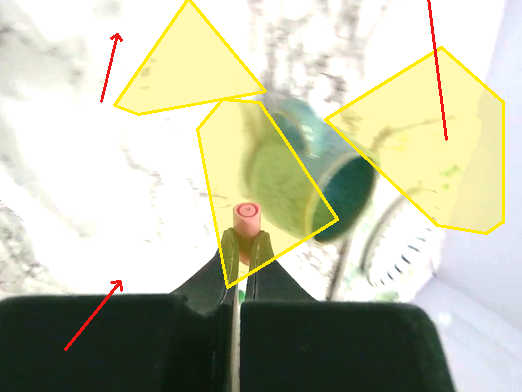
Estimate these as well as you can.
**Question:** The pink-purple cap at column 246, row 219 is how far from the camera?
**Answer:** 131 mm

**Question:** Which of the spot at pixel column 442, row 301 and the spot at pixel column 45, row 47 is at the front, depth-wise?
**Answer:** the spot at pixel column 45, row 47

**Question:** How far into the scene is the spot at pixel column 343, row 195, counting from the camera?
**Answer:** 316 mm

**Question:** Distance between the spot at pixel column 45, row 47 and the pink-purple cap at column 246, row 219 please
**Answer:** 150 mm

